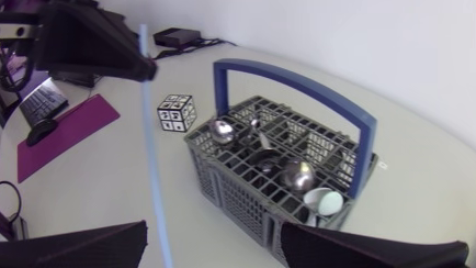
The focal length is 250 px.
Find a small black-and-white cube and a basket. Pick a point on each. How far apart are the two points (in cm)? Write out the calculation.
Small black-and-white cube: at (177, 110), depth ≈ 51.0 cm
Basket: at (238, 182), depth ≈ 27.0 cm
Gap across the image ≈ 16.9 cm
Depth gap = 51.0 - 27.0 = 24.0 cm
Total distance = sqrt(gap across the image^2 + depth gap^2) = sqrt(16.9^2 + 24.0^2) = 29.4 cm
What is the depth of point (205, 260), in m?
0.330
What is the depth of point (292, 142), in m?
0.306
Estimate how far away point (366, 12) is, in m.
0.470
